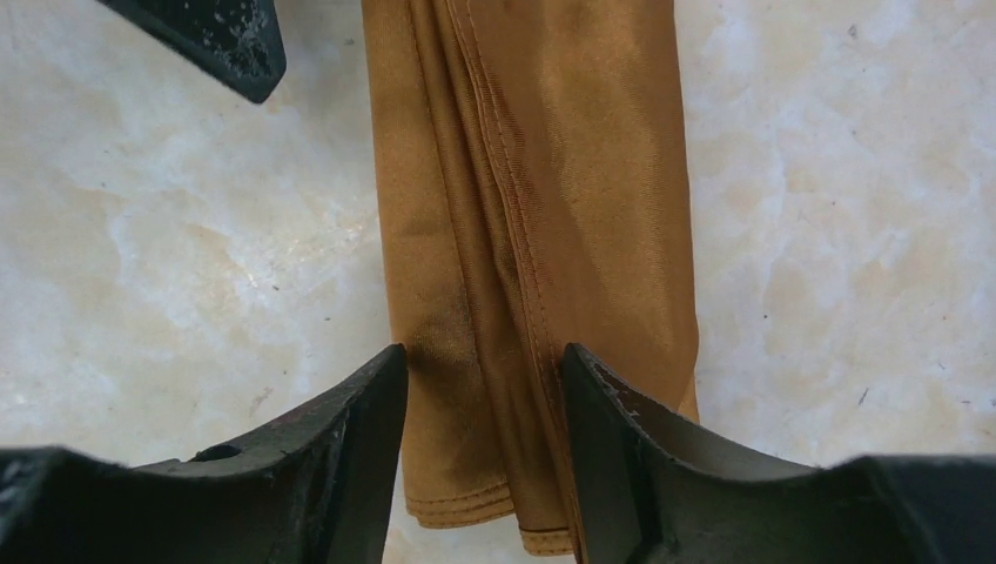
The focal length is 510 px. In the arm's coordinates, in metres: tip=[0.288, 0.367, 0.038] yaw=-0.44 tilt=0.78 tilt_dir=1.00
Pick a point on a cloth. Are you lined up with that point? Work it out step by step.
Cloth: at (527, 88)
Spot straight below the gripper: (483, 352)
Offset right in the image ~ 0.013 m
Offset up in the image ~ 0.078 m
Image right, in the arm's axes = (cos(yaw), sin(yaw)) = (cos(-0.44), sin(-0.44)) = (0.905, -0.426)
Image up, in the arm's axes = (-sin(yaw), cos(yaw)) = (0.426, 0.905)
Move = offset right * image right + offset up * image up = 0.013 * (0.905, -0.426) + 0.078 * (0.426, 0.905) = (0.045, 0.065) m
New position = tip + move = (0.288, 0.367) + (0.045, 0.065) = (0.333, 0.432) m
Length of the move = sqrt(0.045**2 + 0.065**2) = 0.079 m
Lined up (within 0.02 m)? 0.079 >= 0.02, so no
